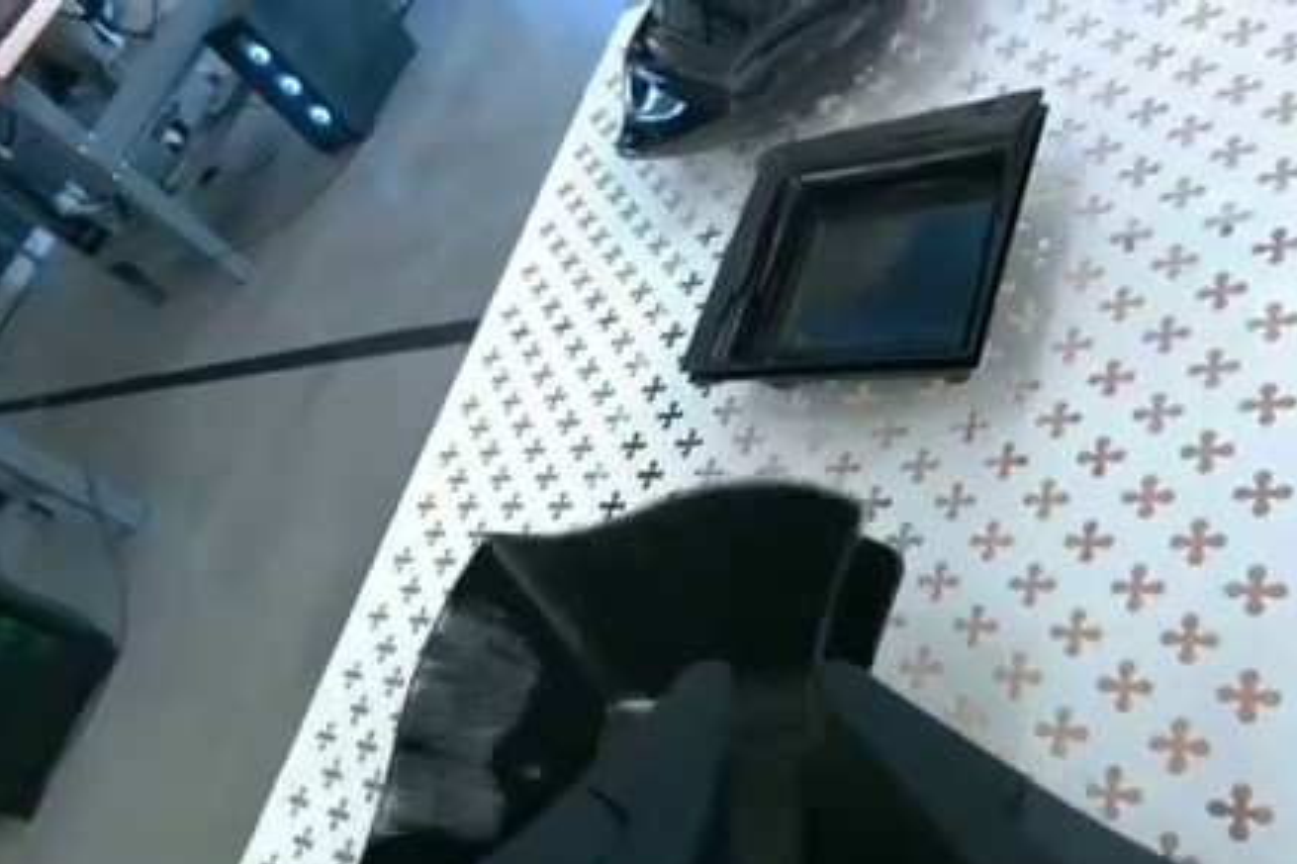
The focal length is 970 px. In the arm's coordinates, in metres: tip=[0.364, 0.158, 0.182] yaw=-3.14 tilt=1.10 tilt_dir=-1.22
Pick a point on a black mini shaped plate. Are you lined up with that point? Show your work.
Black mini shaped plate: pixel (865, 262)
Where the gripper would land if it went straight down: (944, 835)
Gap right in the image ≈ 0.007 m, ignoring height (the point only appears left of the landing spot because of the viewpoint)
Gap up in the image ≈ 0.112 m
Image right, in the arm's axes = (cos(yaw), sin(yaw)) = (cos(-3.14), sin(-3.14)) = (-1.000, -0.002)
Image up, in the arm's axes = (-sin(yaw), cos(yaw)) = (0.002, -1.000)
Move = gap right * image right + gap up * image up = 0.007 * (-1.000, -0.002) + 0.112 * (0.002, -1.000) = (-0.007, -0.112) m
Goal = tip + move = (0.364, 0.158) + (-0.007, -0.112) = (0.357, 0.046) m
Distance to move = sqrt((-0.007)^2 + (-0.112)^2) = 0.112 m
Lined up (within 0.02 m)? 0.112 >= 0.02, so no
